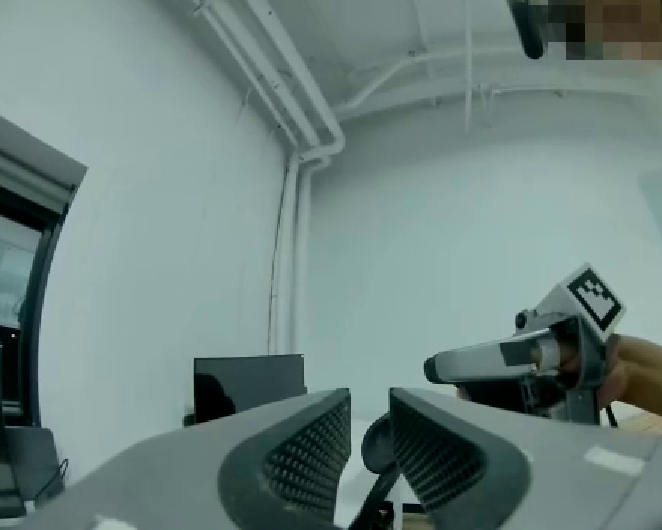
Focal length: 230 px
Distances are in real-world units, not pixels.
point-to-point distance the point at (x=467, y=261)–the point at (x=399, y=118): 1.67 m.
the point at (x=467, y=261) depth value: 1.35 m.
3D dist the point at (x=212, y=190) to the point at (x=342, y=271): 1.00 m.
distance from camera to the point at (x=355, y=225): 1.80 m.
d(the point at (x=301, y=179), the point at (x=346, y=435)): 2.05 m.
camera proximity the point at (x=346, y=435) vs the point at (x=301, y=179): The point at (x=346, y=435).
